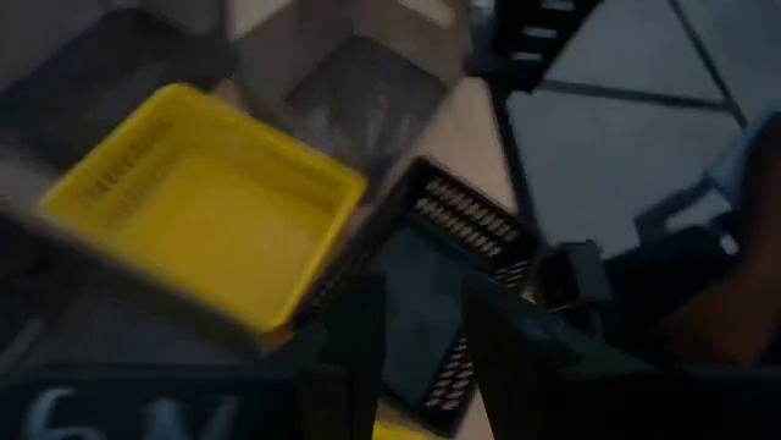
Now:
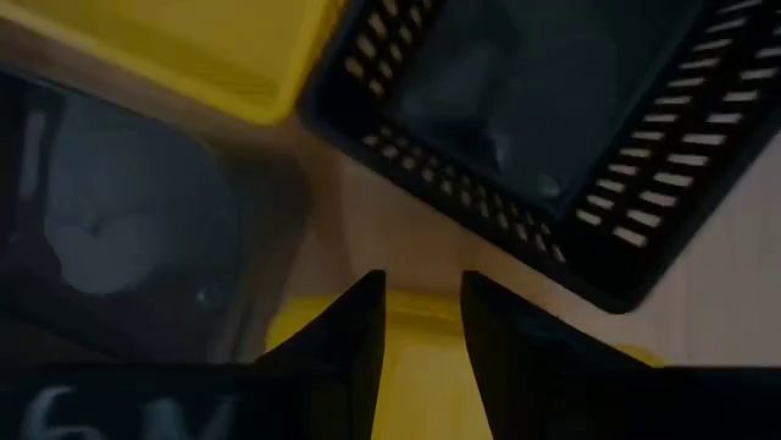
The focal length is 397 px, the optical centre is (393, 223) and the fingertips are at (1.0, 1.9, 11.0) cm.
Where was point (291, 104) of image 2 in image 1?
[286, 318]
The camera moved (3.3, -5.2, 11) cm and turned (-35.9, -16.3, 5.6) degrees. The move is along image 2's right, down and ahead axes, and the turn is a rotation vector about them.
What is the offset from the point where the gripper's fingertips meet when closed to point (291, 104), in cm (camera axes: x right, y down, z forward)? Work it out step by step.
Same point in image 1: (286, 318)
Lens distortion: small
Corrected for the turn = (286, 318) rotated by (35.9, 16.3, -5.6) degrees = (400, 63)
Shift in x = 400 - 291 = 109 px
Pixels from centre = 400 - 393 = 7 px
Depth = (focal length × move right - pixels from centre × move ahead) / shift = (397 × 3.3 - 7 × 11) / 109 = (1310.1 - 77) / 109 = 1233.1 / 109 = 11.3 cm
Right of the camera = (x - centre x) × depth / focal length = (291 - 393) × 11.3 / 397 = -2.9 cm
Down from the camera = (y - centre y) × depth / focal length = (104 - 223) × 11.3 / 397 = -3.4 cm
From the fingertips = (right, down, depth) - fingertips = (-2.9, -3.4, 11.3) - (1.0, 1.9, 11.0) = (-3.9, -5.3, 0.3) cm
If I closed now, would that point be between the fingertips? no
